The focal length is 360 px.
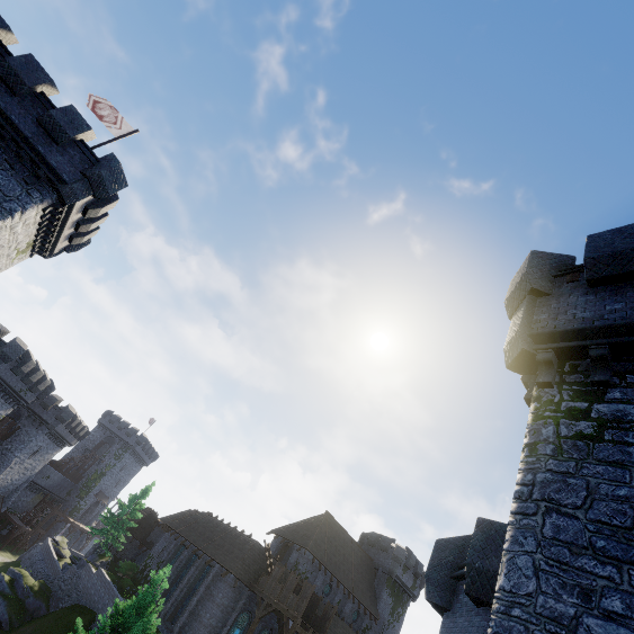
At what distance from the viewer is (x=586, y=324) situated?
804cm

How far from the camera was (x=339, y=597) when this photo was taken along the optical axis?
4226 centimetres

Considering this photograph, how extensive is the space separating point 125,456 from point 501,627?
273 ft

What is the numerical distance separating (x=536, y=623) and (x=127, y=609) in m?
16.6

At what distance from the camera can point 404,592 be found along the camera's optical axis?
4973cm

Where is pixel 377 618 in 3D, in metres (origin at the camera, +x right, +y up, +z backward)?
(7.45, -36.53, -45.06)

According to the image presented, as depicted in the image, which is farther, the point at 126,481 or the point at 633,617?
the point at 126,481

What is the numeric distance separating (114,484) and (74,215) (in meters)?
73.0

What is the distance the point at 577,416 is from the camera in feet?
23.2

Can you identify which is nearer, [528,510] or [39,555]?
[528,510]

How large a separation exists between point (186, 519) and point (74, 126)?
41.7 meters

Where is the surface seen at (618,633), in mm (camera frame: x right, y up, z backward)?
(3789, -3952, -4635)

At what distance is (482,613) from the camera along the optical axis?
29.3ft

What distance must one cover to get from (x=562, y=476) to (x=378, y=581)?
5285 centimetres

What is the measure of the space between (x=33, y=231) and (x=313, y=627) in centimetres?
3445

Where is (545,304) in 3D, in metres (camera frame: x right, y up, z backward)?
(5.95, 0.34, -9.31)

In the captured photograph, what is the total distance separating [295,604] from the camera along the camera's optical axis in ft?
93.0

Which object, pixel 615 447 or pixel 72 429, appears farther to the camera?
pixel 72 429

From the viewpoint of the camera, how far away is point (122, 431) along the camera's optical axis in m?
76.0

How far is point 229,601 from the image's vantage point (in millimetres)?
31253

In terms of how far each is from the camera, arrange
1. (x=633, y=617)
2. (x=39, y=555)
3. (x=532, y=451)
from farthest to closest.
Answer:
(x=39, y=555) → (x=532, y=451) → (x=633, y=617)

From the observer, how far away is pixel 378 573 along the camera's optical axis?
161ft

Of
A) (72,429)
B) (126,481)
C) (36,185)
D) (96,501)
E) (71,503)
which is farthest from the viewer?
(126,481)
